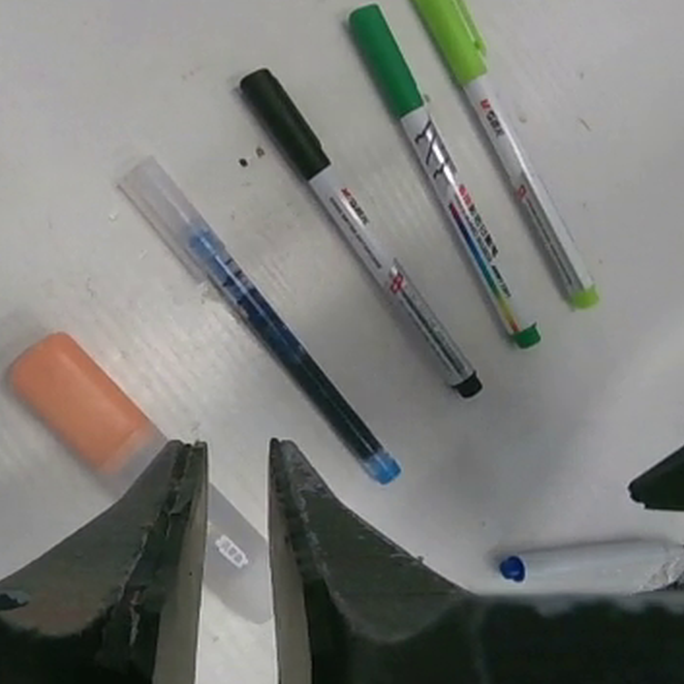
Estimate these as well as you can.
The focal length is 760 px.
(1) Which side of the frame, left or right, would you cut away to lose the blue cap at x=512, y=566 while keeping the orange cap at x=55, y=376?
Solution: right
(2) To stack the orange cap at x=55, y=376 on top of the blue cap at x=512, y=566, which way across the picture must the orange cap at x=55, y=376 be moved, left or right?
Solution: right
